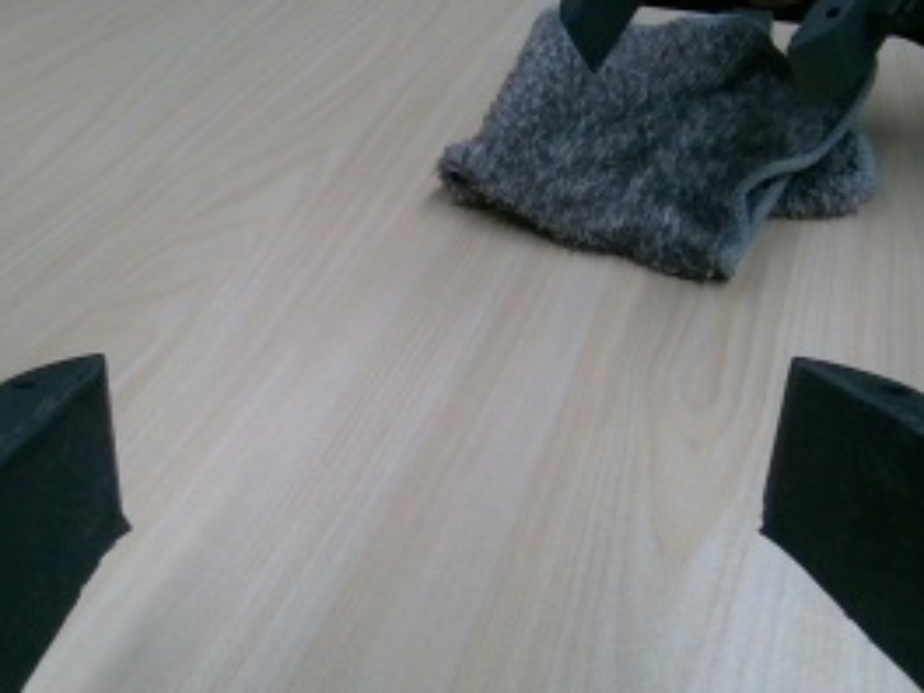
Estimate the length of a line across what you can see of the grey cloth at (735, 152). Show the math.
Physical size ≈ 14.0 cm
Endpoints: (507, 87), (873, 192)
Size in pixels = √((873 - 507)² + (192 - 87)²) = 381 px
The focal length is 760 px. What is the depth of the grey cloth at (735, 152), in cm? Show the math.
Distance = focal length · physical size / size in pixels = 760 · 14.0 / 381 = 27.9 cm
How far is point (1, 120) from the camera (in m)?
0.359
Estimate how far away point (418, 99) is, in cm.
35.7
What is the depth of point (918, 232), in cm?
26.7
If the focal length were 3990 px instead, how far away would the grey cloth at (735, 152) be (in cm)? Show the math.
Distance = focal length · physical size / size in pixels = 3990 · 14.0 / 381 = 146.6 cm
